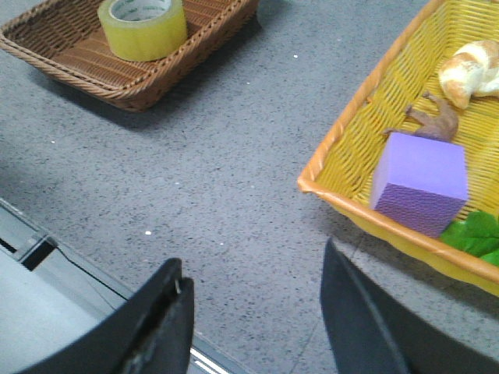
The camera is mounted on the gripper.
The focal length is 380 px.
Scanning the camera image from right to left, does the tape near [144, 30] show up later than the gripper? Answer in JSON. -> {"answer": "yes"}
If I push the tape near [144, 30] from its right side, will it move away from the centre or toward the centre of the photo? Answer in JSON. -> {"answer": "away from the centre"}
